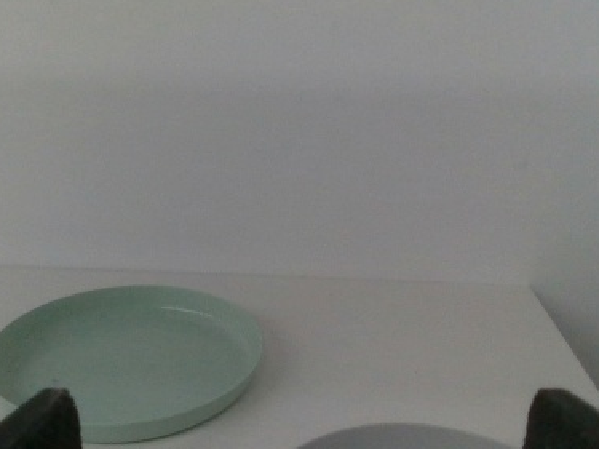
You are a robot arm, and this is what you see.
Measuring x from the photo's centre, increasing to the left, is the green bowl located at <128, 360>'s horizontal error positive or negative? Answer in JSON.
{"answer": "positive"}
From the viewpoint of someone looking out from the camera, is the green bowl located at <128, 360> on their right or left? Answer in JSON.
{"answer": "left"}
